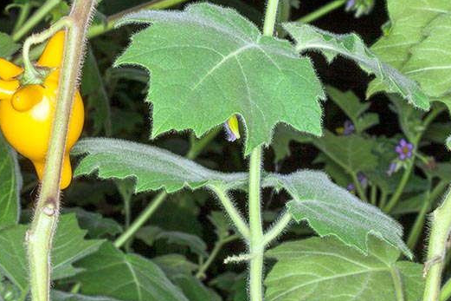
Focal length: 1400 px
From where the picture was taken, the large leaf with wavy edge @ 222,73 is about 484 mm away.
